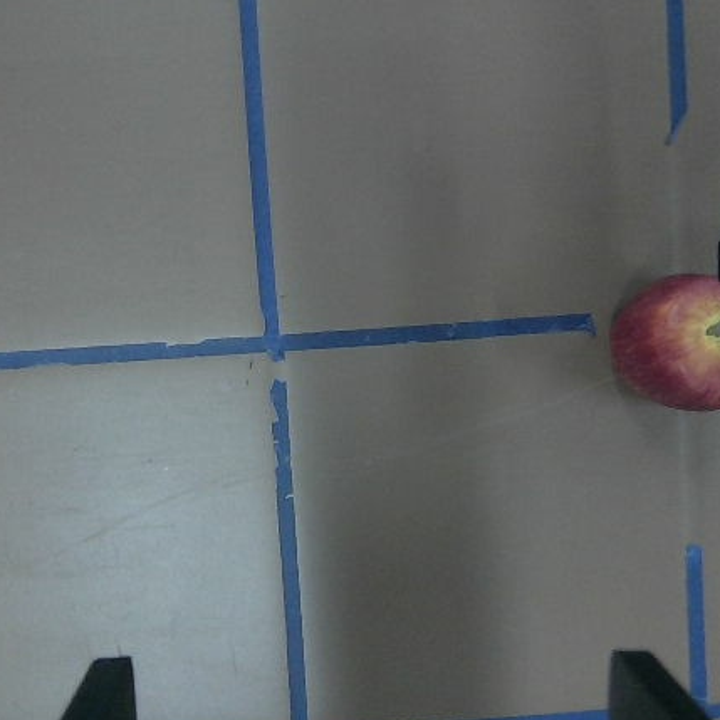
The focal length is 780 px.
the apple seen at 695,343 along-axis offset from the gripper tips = 23.8 cm
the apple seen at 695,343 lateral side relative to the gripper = Right
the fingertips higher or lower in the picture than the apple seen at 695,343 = Lower
